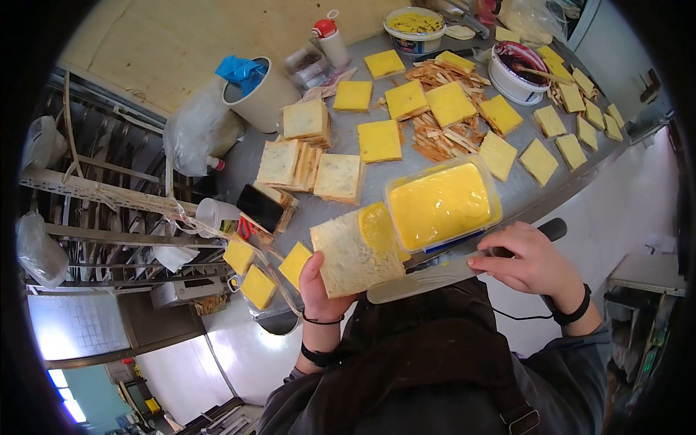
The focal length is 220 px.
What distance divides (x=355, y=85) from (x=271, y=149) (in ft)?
1.046

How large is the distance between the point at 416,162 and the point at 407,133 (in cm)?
9.1

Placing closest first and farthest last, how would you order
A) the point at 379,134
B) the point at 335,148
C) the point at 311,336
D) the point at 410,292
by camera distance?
the point at 410,292
the point at 311,336
the point at 379,134
the point at 335,148

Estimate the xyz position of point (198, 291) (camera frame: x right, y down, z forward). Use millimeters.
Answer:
(-1026, 443, 1163)

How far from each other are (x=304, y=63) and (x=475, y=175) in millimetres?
668

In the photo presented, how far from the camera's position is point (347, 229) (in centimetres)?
29.8

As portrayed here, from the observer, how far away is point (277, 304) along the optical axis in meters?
0.608

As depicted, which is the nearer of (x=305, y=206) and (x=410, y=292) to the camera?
(x=410, y=292)

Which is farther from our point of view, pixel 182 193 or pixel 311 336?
pixel 182 193

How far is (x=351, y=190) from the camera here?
0.522 metres

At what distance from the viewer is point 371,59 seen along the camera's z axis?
586mm

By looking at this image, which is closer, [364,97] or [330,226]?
[330,226]

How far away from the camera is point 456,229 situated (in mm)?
479

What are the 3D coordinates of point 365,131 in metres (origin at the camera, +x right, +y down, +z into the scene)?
(0.030, -0.248, 0.560)

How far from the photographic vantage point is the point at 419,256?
54.0cm

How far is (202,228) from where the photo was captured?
0.558 metres

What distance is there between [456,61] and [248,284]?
36.84 inches

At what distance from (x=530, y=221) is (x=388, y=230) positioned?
1.599 ft

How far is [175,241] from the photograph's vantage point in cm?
63.9

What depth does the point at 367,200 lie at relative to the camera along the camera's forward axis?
1.907 ft

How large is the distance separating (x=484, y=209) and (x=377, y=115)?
1.258 feet

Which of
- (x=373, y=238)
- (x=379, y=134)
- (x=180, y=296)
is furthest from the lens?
(x=180, y=296)

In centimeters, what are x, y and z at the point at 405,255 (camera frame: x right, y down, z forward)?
(12.6, 7.8, 53.4)
